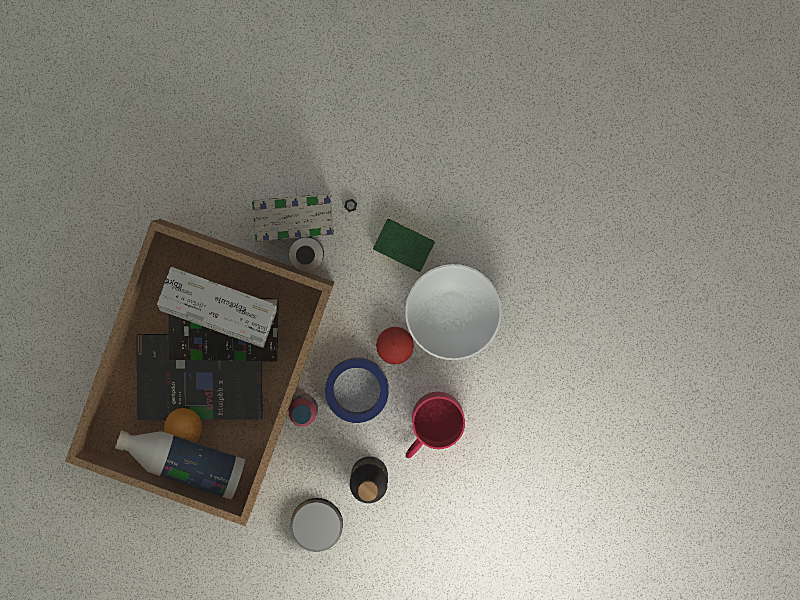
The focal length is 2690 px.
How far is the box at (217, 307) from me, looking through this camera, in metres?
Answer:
4.17
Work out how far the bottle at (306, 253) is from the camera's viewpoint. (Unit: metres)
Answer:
4.25
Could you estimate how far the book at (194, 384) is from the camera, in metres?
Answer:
4.35
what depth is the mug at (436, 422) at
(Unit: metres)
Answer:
4.38
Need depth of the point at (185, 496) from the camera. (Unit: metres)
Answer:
4.22
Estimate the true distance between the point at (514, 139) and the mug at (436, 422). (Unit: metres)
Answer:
0.48
